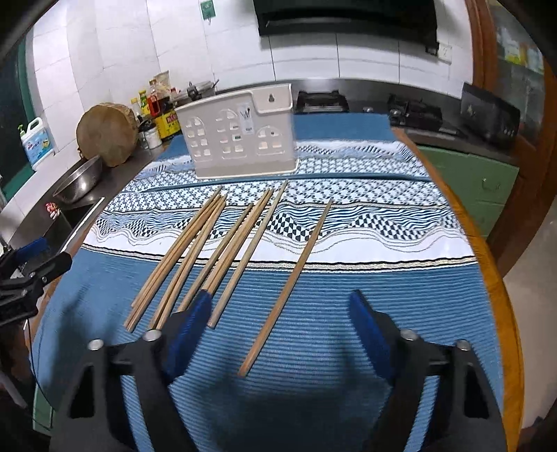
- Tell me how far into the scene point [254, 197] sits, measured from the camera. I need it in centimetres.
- The depth is 31.8 cm.
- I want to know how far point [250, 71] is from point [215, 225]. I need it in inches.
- Just about 40.2 in.
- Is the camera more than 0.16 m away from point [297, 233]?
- yep
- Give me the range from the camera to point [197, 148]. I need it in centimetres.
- 33.4 cm from the camera.
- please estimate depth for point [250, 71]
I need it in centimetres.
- 86.3 cm, roughly.
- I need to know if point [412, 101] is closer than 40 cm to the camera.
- nope
